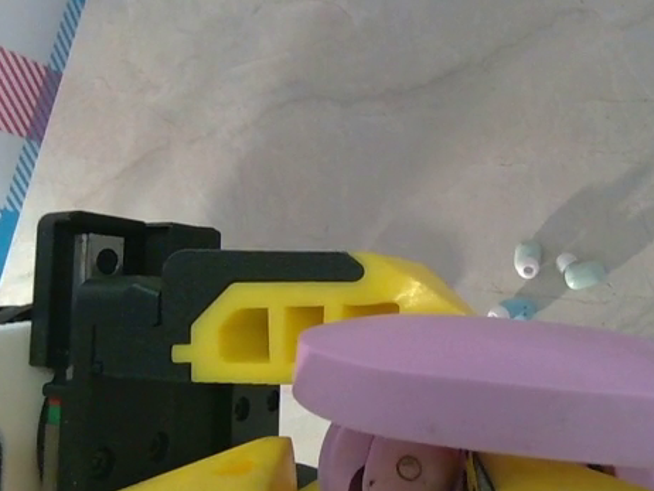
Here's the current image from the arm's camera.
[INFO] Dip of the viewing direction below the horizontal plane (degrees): 56
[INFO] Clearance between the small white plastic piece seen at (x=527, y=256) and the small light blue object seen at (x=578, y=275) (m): 0.01
